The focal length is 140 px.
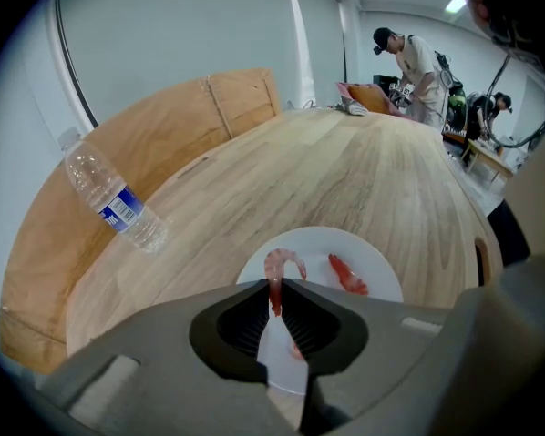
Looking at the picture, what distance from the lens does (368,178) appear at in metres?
0.200

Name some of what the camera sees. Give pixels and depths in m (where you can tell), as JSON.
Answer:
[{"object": "plate", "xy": [379, 258], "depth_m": 0.113}, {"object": "curled pink shrimp", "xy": [278, 271]}]

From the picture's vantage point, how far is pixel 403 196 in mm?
162

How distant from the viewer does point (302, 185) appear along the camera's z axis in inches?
8.85

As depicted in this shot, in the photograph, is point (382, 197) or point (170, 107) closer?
point (382, 197)

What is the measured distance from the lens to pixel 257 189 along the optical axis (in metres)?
0.243

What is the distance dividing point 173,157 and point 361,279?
57.6cm

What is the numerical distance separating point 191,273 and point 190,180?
0.895 feet

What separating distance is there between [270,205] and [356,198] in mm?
131

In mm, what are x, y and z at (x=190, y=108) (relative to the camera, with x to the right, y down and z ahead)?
(-292, -382, 366)

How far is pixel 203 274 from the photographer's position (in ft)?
0.529

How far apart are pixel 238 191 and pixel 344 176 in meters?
0.196

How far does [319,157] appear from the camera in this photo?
27.0cm

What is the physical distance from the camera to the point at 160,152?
355 mm

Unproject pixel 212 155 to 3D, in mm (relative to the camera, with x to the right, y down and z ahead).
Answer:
(-205, -213, 425)

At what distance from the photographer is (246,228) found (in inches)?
7.57

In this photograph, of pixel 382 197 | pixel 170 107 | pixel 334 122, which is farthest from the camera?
pixel 334 122

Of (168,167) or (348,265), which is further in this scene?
(168,167)
